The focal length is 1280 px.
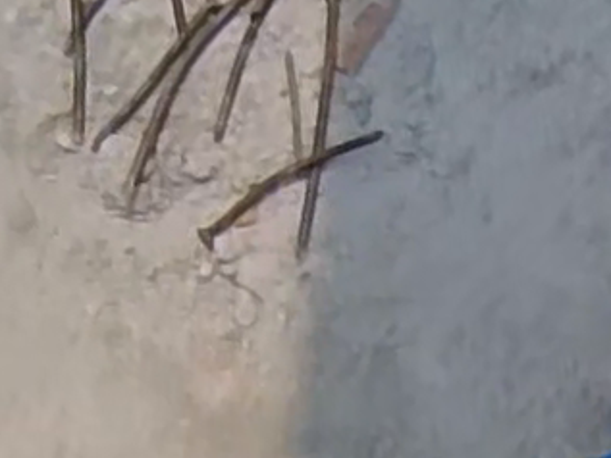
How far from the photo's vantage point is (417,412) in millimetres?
476

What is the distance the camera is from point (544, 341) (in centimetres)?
47.5

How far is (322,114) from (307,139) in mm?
11

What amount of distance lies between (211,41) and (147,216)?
0.232 feet

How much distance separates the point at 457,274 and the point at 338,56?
0.309 ft

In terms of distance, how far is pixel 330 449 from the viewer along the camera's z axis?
1.560ft

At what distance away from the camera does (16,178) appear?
0.488m

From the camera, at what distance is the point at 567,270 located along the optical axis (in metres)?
0.477

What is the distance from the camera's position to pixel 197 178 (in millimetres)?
484

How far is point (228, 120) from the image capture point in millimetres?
487

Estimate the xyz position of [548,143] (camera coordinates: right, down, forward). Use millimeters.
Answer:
(92, -33, 482)

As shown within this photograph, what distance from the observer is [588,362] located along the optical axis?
0.473 m

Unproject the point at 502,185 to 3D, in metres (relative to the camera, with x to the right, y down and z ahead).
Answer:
(0.075, -0.016, 0.480)

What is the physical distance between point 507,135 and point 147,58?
139mm

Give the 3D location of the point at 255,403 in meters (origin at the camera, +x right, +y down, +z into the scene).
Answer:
(-0.018, 0.065, 0.478)

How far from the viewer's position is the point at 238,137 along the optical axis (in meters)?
0.486

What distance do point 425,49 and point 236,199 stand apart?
0.092m

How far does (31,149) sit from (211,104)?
69mm
